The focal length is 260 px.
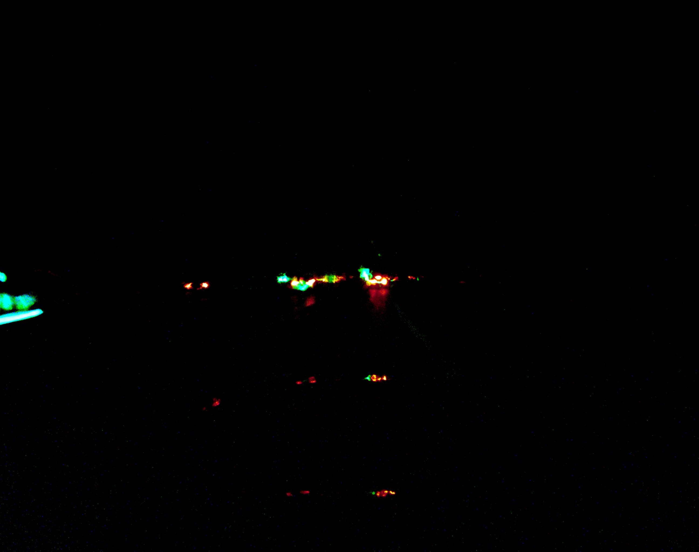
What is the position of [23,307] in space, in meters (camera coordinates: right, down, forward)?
(-15.13, 1.49, 11.97)

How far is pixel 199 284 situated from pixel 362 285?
5080 cm

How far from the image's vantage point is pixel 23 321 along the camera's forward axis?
946 centimetres

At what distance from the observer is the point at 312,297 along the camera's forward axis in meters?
18.5

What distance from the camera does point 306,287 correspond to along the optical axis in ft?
70.6

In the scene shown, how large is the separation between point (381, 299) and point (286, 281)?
8964 millimetres

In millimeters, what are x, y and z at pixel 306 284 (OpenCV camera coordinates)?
(-3968, 816, 21587)

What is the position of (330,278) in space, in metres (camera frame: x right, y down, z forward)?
(-5.08, 0.81, 55.03)

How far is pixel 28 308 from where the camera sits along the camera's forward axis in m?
12.0

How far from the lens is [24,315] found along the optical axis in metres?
11.4

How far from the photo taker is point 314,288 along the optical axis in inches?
856

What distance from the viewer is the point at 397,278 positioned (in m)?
54.9

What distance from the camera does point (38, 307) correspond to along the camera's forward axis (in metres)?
12.6

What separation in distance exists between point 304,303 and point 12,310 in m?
12.7

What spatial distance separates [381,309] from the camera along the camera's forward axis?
11.6m
